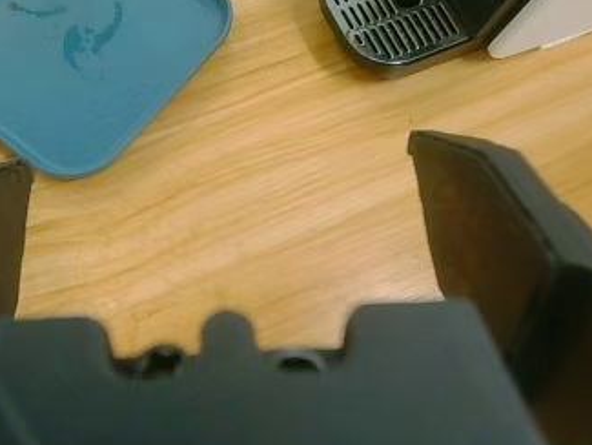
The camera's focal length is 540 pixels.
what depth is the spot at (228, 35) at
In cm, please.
34.8 cm, roughly.
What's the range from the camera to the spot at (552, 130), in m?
About 0.379 m from the camera.
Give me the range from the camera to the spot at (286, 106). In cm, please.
Somewhere near 34.3 cm.
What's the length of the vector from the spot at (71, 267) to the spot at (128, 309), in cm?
Looks like 4.0 cm.
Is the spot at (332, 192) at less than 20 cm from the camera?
Nope.
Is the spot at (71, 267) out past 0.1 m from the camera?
Yep.
